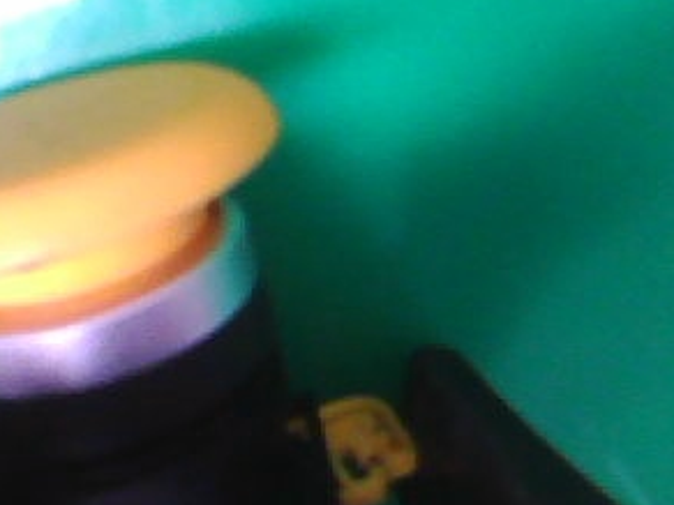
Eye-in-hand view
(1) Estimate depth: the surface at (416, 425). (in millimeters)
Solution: 121 millimeters
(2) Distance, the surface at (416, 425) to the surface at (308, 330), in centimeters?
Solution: 1.5 centimeters
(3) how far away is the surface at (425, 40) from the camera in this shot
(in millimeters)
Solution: 116 millimeters
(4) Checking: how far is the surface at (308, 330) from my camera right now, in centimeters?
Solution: 12.5 centimeters
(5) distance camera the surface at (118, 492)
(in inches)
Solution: 3.8 inches
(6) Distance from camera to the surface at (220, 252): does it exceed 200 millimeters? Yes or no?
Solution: no
